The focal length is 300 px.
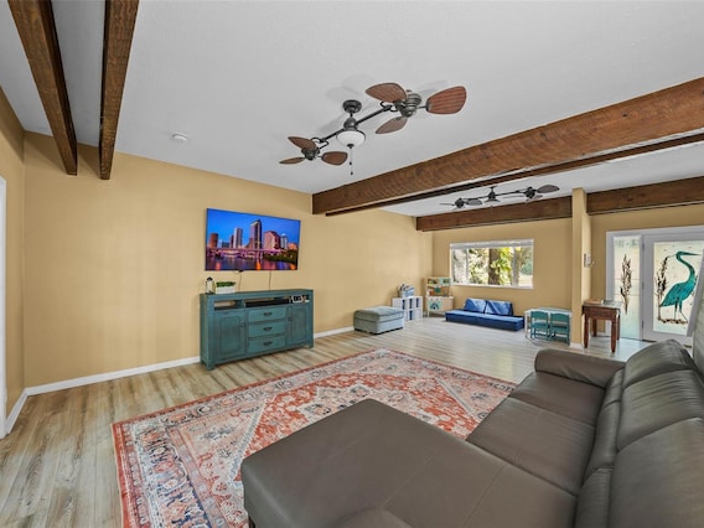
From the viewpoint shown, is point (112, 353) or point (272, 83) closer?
point (272, 83)

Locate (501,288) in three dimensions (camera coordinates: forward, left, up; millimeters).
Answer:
(7428, -3602, -583)

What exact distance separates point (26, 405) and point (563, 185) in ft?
24.0

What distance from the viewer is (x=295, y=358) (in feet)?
14.2

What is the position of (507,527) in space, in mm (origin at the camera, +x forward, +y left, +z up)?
(1028, -519, -883)

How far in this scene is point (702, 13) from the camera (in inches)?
64.8

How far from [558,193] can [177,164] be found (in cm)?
626

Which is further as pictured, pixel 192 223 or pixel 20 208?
pixel 192 223

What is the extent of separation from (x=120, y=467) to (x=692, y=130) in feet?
15.2

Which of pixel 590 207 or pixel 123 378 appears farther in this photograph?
pixel 590 207

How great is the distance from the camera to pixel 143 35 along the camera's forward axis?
5.79ft

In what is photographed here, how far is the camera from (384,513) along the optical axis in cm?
94

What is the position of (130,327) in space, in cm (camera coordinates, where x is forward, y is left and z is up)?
(358, 268, -77)

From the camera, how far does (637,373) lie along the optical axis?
187 centimetres

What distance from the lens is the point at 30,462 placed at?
6.54ft

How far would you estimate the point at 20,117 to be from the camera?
2688 mm

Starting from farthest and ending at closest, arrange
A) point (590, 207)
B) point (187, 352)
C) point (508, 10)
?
1. point (590, 207)
2. point (187, 352)
3. point (508, 10)

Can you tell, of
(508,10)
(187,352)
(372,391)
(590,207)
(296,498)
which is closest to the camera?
(296,498)

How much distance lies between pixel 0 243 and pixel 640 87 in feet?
16.3

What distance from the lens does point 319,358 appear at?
14.2 feet

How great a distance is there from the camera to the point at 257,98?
2413mm

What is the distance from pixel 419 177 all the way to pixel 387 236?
3.35m

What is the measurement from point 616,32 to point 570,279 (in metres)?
5.75
